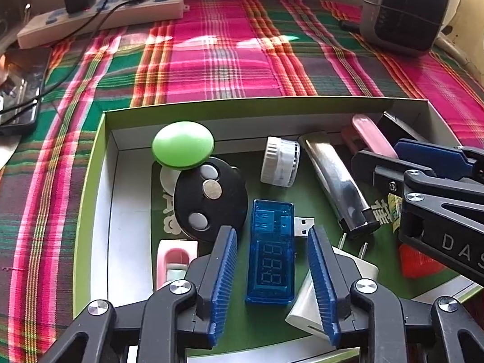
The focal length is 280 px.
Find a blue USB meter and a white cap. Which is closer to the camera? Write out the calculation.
Blue USB meter: at (273, 257), depth ~ 12.6 cm
White cap: at (280, 160), depth ~ 15.2 cm
Depths: 12.6 < 15.2
Closer: blue USB meter
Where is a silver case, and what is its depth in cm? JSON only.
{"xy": [336, 181], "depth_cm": 16.6}
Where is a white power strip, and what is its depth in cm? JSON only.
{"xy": [100, 14], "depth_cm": 27.2}
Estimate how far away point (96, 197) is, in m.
0.123
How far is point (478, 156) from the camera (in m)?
0.131
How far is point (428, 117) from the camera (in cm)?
20.0
